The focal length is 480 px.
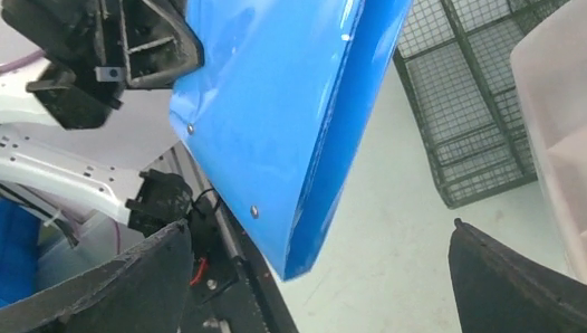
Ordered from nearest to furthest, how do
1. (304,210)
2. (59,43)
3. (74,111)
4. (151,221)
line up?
(304,210), (59,43), (74,111), (151,221)

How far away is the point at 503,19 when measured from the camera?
2.333ft

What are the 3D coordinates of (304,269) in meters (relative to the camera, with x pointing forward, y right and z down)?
(0.265, 0.006, 0.057)

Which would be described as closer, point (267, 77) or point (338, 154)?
point (338, 154)

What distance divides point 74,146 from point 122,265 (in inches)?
35.46

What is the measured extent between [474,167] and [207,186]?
1.505 feet

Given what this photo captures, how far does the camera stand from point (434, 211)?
57.4 cm

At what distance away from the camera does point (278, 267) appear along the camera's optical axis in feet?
0.881

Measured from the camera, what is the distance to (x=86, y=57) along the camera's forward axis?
0.435 m

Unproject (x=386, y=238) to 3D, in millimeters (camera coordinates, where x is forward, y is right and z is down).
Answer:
(587, 116, 89)

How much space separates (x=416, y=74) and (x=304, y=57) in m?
0.567

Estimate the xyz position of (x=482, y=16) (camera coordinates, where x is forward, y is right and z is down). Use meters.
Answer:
(0.735, 0.296, -0.235)

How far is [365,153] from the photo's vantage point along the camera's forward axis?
697mm

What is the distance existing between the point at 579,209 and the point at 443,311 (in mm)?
265

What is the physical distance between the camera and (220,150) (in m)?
0.299

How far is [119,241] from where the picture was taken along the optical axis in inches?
35.08

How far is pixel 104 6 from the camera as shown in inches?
13.79

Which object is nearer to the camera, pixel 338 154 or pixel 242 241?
pixel 338 154

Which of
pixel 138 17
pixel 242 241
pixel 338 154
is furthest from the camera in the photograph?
pixel 242 241

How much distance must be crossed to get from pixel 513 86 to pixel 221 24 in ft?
1.585

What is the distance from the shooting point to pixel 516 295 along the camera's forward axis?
92 millimetres

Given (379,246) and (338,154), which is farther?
(379,246)

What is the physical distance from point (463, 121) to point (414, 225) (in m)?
0.164
